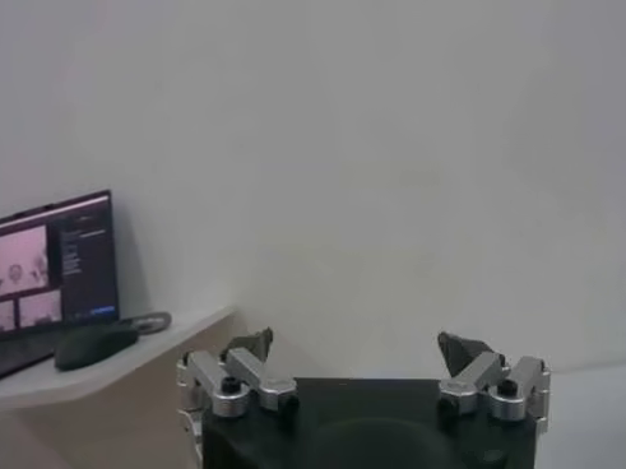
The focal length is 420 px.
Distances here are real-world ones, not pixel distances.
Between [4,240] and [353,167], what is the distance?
0.721 metres

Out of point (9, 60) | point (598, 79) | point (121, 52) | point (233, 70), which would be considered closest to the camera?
point (598, 79)

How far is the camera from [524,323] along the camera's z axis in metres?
0.642

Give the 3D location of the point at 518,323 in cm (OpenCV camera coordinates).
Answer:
(32.8, 14.1, 64.5)

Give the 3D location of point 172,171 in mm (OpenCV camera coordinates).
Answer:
(-261, -118, 804)

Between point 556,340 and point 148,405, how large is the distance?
768 mm

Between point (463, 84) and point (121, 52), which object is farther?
point (121, 52)

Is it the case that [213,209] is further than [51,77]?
No

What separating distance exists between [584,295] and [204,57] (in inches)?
29.68

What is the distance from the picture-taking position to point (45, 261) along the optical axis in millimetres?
842

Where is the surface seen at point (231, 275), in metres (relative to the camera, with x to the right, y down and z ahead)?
(-0.148, 0.076, 0.784)

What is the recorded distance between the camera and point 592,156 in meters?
0.598

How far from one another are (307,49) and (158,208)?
0.403 metres

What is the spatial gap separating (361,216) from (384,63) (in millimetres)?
252

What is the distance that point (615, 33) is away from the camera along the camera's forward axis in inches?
22.81

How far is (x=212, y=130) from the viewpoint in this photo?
77.5 cm

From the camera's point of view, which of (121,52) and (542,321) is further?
(121,52)

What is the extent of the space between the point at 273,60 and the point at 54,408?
0.851 meters

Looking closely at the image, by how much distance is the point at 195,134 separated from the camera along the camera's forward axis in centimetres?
78.5

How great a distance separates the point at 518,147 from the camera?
0.628 m

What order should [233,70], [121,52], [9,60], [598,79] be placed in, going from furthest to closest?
[9,60]
[121,52]
[233,70]
[598,79]

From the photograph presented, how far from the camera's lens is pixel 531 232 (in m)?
0.630

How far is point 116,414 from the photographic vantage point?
2.897 feet
